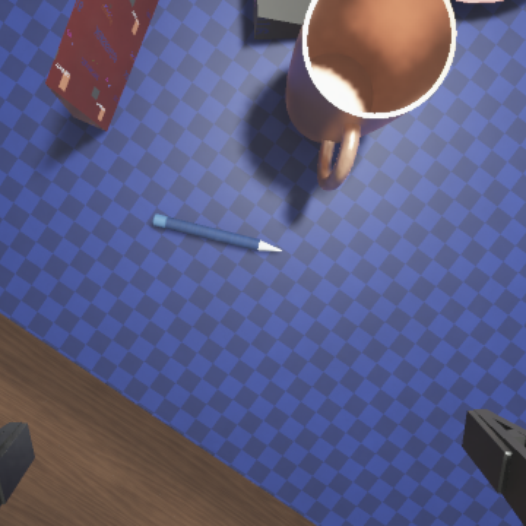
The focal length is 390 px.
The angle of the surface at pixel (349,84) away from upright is 90 deg.
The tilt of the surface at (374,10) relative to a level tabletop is 88 deg.
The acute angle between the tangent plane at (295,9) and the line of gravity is 68 deg.
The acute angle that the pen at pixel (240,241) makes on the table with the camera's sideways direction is 14 deg.
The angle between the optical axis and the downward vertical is 8 deg.
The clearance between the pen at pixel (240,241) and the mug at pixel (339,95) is 6.1 centimeters.
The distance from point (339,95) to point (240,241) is 13.6 centimeters.
